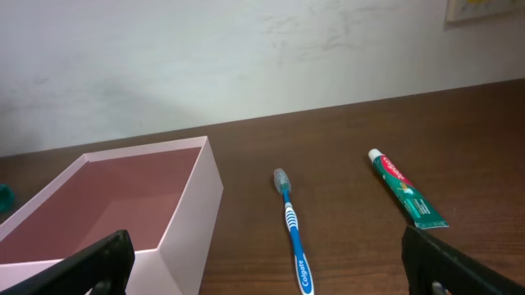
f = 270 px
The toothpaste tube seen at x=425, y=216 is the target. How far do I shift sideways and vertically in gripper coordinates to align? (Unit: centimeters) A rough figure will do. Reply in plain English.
The alignment correction needed for the toothpaste tube seen at x=425, y=216 in the gripper's own frame is 18 centimetres right and 12 centimetres down.
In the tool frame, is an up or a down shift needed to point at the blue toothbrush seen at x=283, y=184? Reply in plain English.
In the gripper's own frame, the vertical direction toward the blue toothbrush seen at x=283, y=184 is down.
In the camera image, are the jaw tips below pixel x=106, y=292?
No.
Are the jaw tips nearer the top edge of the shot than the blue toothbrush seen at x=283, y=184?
No.
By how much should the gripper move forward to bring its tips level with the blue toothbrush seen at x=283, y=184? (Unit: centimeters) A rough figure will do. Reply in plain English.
The axial distance from the jaws to the blue toothbrush seen at x=283, y=184 is 24 centimetres.
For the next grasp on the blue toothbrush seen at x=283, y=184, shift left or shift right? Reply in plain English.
The blue toothbrush seen at x=283, y=184 is positioned to the gripper's right.
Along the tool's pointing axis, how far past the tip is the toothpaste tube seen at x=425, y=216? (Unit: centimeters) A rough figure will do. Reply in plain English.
To be level with the toothpaste tube seen at x=425, y=216, the gripper must still advance 16 centimetres.
